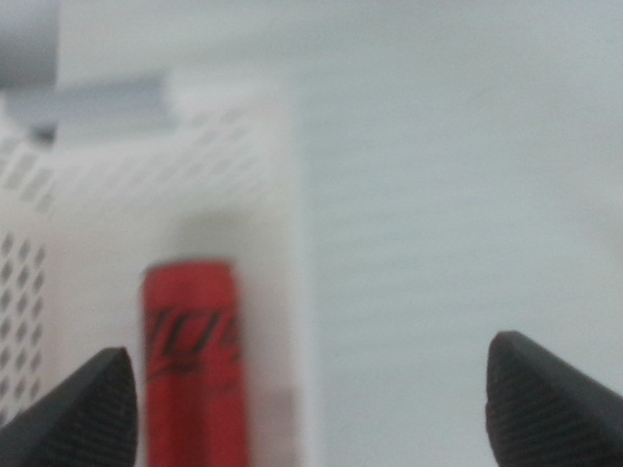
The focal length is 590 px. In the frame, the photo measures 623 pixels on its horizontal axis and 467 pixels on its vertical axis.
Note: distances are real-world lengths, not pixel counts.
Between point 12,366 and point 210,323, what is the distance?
11.9 centimetres

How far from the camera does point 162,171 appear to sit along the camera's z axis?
0.33m

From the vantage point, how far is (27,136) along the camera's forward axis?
0.28 m

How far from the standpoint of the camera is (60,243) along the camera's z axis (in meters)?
0.38

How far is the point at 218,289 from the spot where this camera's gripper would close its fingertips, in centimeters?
19.7

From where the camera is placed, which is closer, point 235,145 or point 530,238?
point 235,145

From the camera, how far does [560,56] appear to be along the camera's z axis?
0.41 m

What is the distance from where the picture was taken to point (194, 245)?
1.250 ft

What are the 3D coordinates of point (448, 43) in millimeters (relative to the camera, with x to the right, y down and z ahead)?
(96, -134, 418)

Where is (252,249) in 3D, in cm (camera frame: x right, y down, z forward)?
(-3.8, 1.1, 38.1)

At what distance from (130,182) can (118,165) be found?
2.2cm

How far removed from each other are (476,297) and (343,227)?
0.09 m

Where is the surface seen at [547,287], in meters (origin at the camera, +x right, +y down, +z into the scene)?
(0.143, 0.033, 0.359)

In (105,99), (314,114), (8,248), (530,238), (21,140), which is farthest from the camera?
(314,114)

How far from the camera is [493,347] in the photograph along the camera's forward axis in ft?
0.38

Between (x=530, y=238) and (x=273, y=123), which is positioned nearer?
(x=273, y=123)

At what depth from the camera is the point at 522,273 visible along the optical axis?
0.36 m

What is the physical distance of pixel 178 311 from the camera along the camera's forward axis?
0.30 metres

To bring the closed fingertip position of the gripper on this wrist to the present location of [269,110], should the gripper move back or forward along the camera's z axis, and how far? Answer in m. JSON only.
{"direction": "forward", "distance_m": 0.150}

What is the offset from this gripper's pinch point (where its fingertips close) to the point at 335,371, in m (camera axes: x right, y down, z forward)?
(0.012, 0.055, 0.238)

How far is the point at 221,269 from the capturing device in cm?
31.4

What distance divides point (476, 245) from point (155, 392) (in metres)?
0.21

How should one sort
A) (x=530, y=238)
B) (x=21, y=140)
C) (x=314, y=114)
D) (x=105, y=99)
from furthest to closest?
(x=314, y=114), (x=530, y=238), (x=21, y=140), (x=105, y=99)

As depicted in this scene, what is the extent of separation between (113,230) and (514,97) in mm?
282

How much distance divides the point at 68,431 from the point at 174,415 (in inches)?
8.24

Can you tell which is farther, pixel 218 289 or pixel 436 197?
pixel 436 197

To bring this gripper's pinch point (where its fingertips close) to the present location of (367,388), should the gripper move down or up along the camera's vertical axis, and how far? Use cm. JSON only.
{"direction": "down", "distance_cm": 6.4}
